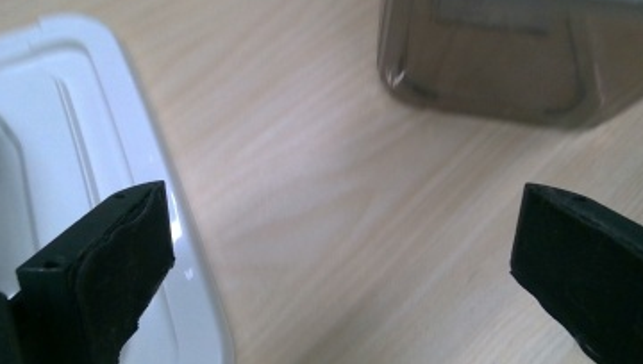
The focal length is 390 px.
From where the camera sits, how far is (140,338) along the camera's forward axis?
0.492ft

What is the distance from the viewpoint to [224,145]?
0.198 m

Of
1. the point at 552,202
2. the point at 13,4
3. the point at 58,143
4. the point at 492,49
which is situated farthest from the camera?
the point at 13,4

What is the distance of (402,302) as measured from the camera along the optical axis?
0.168 meters

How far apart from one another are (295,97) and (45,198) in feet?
0.436

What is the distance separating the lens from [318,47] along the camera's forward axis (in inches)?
9.05

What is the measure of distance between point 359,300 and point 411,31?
0.397ft

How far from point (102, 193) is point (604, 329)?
0.190 meters

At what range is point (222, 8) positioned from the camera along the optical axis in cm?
24.2

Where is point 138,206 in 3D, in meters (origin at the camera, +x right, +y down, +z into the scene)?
(-0.039, 0.005, 0.080)

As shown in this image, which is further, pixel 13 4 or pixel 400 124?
pixel 13 4

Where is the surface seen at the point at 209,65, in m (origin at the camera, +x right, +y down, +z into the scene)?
(-0.065, -0.068, 0.221)

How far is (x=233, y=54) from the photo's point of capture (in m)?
0.225

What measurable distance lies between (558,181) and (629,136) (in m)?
0.053

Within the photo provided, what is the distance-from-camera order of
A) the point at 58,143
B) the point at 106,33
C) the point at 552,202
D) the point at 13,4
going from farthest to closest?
1. the point at 13,4
2. the point at 106,33
3. the point at 58,143
4. the point at 552,202

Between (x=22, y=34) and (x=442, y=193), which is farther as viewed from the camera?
(x=22, y=34)

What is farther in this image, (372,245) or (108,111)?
(108,111)

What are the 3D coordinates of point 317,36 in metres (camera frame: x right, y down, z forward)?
(-0.003, -0.088, 0.234)

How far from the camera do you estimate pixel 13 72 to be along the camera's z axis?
20.7 cm

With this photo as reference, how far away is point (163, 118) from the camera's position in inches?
8.04

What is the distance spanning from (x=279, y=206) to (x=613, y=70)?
155mm

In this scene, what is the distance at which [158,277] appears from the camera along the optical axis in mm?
84

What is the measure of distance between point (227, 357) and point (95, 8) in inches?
8.98
